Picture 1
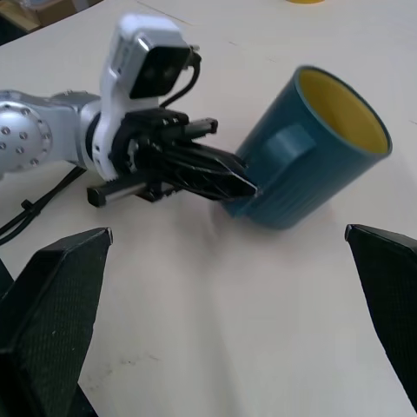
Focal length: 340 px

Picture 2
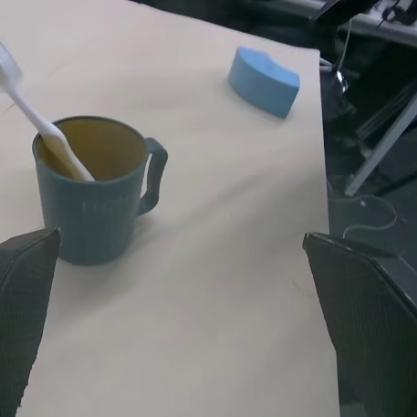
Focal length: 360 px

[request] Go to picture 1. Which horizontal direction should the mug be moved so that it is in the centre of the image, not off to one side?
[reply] Left
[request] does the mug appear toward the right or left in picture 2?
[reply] Left
